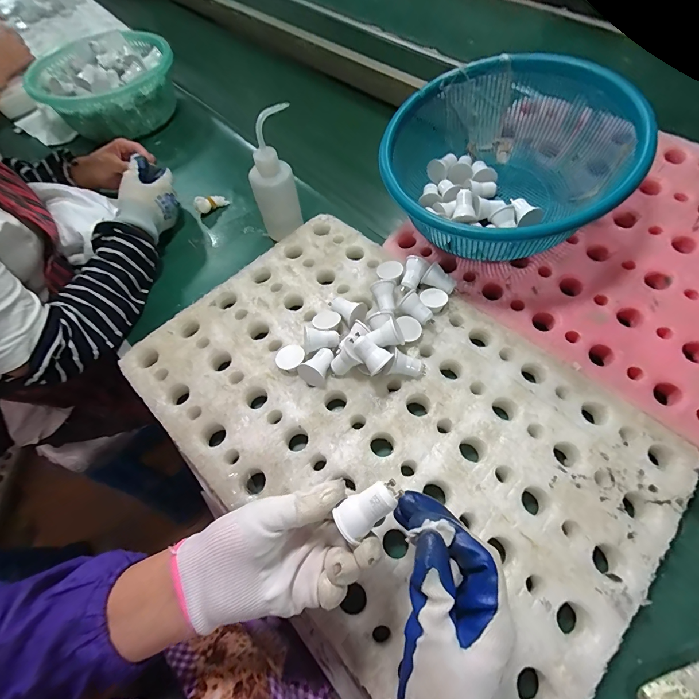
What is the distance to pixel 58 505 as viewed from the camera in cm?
115.4

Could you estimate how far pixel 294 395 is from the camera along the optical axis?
40.8cm

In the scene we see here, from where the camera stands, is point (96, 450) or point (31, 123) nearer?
point (96, 450)

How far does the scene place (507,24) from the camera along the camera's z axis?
2.831 feet

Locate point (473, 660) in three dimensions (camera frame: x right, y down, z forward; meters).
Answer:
(0.074, 0.186, 0.209)

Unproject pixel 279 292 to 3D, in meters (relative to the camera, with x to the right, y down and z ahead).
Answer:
(-0.095, -0.077, 0.476)

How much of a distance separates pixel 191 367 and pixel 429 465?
29.9cm

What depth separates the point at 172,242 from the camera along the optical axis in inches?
23.22

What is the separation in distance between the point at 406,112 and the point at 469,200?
0.475ft

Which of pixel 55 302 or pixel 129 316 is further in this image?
pixel 129 316

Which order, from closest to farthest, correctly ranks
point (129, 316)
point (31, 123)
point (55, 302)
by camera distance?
1. point (55, 302)
2. point (129, 316)
3. point (31, 123)

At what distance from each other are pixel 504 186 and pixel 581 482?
1.314ft

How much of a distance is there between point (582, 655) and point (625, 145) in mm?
510

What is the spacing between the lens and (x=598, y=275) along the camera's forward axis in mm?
436

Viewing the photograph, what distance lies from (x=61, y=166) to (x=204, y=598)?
70.2cm

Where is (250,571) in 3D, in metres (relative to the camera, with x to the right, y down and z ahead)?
(-0.067, 0.151, 0.238)

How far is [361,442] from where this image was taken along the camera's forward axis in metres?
0.374

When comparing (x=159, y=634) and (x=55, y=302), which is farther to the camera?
(x=55, y=302)

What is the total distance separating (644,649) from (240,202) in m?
0.758

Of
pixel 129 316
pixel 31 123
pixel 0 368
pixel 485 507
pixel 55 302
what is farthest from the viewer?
pixel 31 123

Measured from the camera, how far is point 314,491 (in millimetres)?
250

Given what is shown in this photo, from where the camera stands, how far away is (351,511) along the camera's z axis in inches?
9.56

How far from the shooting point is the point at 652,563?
307 millimetres
